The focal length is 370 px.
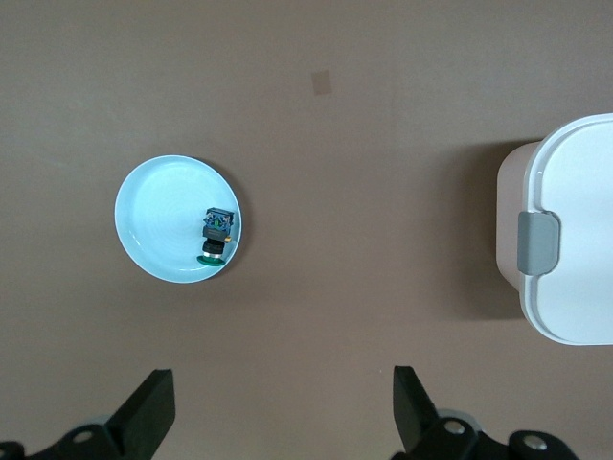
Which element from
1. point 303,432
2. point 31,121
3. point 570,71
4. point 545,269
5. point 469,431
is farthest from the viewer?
point 303,432

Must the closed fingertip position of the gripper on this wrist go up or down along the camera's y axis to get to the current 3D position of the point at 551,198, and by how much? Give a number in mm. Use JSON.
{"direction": "up", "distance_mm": 96}

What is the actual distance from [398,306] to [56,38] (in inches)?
24.03

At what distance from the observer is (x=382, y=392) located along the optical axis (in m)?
0.585

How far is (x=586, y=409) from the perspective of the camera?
56.9cm

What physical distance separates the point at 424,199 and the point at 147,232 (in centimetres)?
40.6

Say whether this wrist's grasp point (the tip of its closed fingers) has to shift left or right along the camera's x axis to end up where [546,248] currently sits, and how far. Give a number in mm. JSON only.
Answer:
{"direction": "right", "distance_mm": 245}

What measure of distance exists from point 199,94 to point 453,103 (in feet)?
1.121

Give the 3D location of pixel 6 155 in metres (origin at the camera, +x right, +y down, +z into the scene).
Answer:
(-0.447, -0.116, 0.542)

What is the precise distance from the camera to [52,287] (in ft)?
1.916

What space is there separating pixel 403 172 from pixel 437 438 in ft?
1.458

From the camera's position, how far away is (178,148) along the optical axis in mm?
524

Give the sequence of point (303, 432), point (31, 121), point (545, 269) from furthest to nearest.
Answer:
point (303, 432) > point (31, 121) > point (545, 269)

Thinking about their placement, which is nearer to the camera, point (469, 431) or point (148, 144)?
point (469, 431)

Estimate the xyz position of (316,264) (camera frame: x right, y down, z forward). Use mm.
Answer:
(10, 44, 547)

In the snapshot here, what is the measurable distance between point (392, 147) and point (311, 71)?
5.80 inches

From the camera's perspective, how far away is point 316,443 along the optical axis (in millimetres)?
613

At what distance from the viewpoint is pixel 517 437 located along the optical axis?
0.098 metres

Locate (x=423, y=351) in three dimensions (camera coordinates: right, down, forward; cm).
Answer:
(17.5, 17.9, 56.6)

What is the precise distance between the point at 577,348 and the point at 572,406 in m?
0.099

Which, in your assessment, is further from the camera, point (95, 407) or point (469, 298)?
point (95, 407)

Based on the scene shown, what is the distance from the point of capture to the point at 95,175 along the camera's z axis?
0.540 m

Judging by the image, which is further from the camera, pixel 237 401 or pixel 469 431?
pixel 237 401

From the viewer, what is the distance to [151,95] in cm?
51.1

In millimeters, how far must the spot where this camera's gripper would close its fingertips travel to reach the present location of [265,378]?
464

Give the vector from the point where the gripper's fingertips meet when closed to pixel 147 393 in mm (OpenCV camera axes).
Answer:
(-46, -7, -37)

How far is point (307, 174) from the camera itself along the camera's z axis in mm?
520
